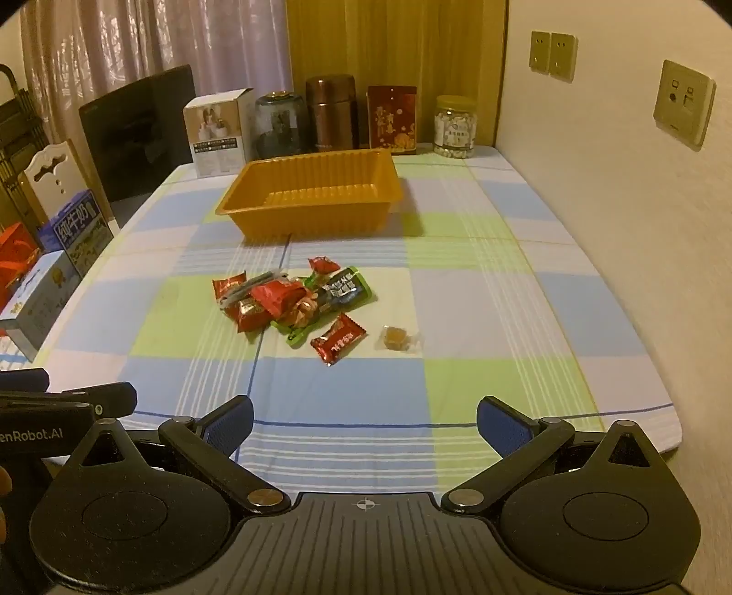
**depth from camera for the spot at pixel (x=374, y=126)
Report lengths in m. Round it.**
about 0.67 metres

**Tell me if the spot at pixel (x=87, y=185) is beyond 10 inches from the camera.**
yes

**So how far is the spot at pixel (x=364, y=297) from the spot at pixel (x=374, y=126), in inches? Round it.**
about 19 inches

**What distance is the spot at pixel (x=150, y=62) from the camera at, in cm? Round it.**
about 106 centimetres

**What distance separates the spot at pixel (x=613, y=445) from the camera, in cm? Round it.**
about 6 centimetres

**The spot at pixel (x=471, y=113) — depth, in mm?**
about 637 millimetres

